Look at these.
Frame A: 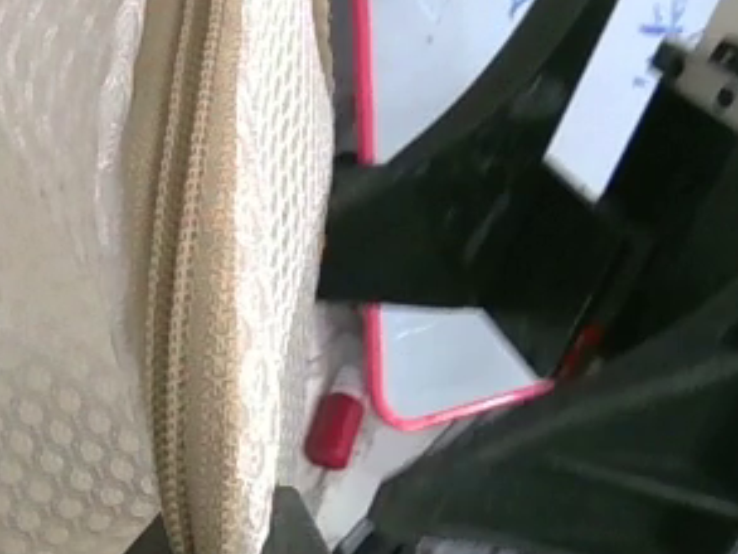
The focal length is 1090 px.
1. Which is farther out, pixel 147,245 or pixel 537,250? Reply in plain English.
Pixel 537,250 is more distant.
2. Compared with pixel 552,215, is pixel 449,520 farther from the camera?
No
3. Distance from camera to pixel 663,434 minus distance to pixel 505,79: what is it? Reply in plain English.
-71 millimetres.
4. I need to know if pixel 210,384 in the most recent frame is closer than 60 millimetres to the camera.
No
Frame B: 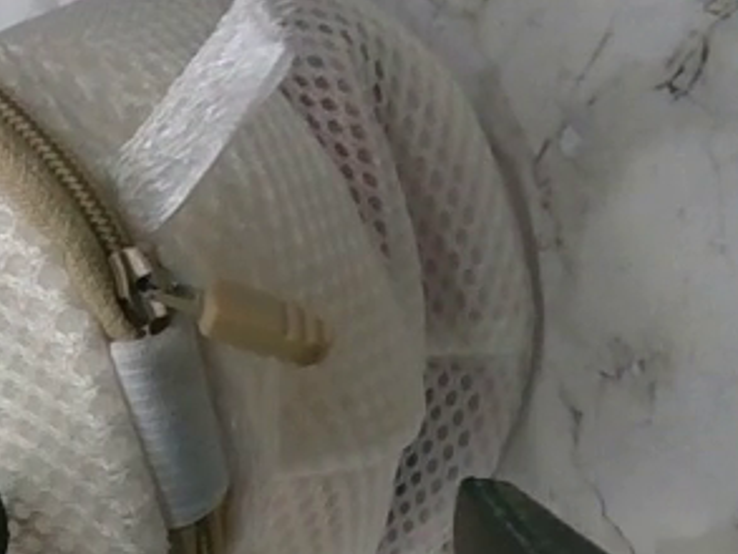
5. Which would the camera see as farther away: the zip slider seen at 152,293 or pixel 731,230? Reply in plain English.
Pixel 731,230 is farther.
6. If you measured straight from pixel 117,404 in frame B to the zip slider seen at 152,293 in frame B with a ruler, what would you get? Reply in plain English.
Somewhere around 14 millimetres.
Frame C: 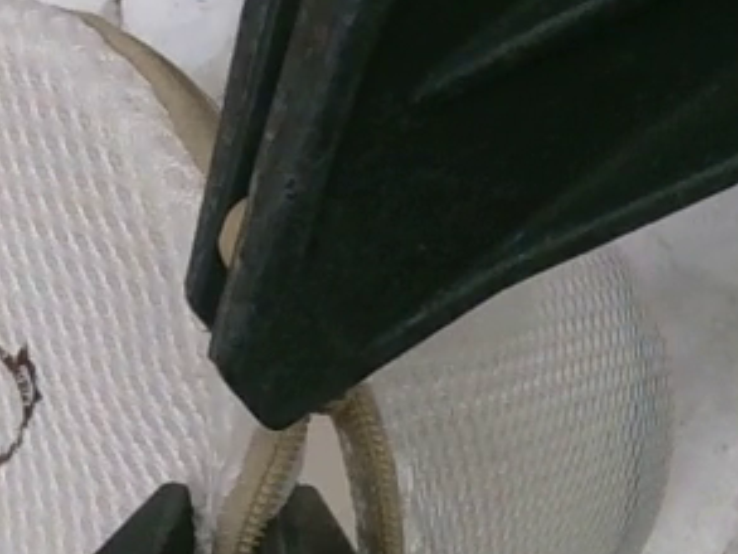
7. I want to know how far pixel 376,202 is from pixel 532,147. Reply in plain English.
My estimate is 16 millimetres.
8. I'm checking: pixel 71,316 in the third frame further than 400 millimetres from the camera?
No
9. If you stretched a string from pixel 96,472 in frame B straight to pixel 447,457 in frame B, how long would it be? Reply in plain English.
About 120 millimetres, straight-line.
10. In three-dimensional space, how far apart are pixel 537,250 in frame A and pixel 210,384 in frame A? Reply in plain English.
Approximately 219 millimetres.
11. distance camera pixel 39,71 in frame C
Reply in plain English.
Around 158 millimetres.
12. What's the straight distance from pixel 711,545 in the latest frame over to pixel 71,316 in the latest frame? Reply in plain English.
~236 millimetres
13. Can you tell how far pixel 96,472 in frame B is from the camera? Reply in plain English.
Roughly 132 millimetres from the viewpoint.
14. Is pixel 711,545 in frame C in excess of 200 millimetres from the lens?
Yes
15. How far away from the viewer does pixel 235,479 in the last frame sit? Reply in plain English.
Close to 128 millimetres.
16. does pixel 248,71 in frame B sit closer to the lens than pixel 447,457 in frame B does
Yes
